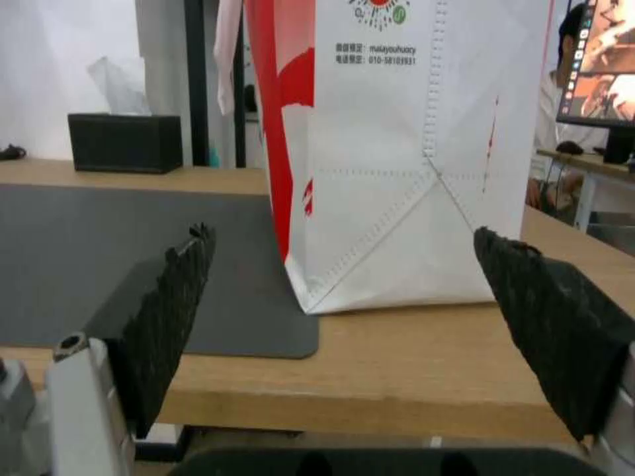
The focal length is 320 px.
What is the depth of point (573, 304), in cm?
8.1
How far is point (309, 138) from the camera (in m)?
0.23
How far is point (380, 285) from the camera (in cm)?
25.4
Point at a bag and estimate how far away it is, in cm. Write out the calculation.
Pixel: (397, 164)
Edges: (267, 157), (530, 157)
Apparent span = 530 − 267 = 263 px
True span ≈ 21.1 cm
Distance from the camera = focal length × true span / apparent span = 320 × 21.1 / 263 = 25.7 cm
